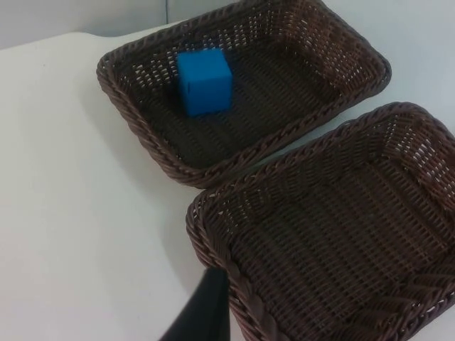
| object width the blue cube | 57 millimeters |
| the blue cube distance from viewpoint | 462 millimeters |
